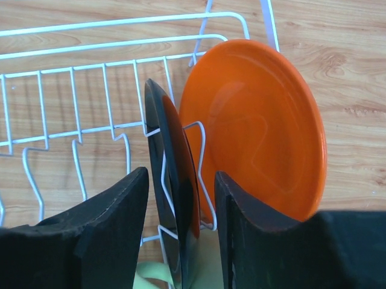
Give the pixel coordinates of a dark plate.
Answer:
[169, 174]

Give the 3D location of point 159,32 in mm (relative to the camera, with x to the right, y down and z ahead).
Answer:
(-37, -123, 281)

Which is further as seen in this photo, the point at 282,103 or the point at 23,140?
the point at 23,140

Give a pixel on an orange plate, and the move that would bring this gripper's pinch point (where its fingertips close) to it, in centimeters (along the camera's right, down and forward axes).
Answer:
(257, 126), offset (5.2, -2.9, 3.0)

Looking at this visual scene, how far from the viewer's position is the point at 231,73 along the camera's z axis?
0.608ft

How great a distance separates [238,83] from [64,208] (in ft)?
0.676

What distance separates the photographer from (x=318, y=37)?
31.0 centimetres

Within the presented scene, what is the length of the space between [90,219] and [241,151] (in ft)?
0.464

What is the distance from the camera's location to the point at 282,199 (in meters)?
0.165

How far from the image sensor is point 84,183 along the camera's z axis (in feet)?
0.853

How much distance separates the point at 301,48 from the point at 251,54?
0.588 feet

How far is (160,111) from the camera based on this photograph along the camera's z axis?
13.8 cm

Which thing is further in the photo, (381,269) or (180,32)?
(180,32)

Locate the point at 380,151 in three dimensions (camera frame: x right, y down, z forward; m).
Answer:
(0.228, 0.009, 0.313)

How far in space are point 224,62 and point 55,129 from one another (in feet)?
0.599

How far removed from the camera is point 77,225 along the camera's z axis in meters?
0.069

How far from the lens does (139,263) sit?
254 millimetres

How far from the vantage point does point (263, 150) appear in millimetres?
178

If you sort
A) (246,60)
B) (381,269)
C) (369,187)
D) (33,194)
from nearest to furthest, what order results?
(381,269), (246,60), (33,194), (369,187)
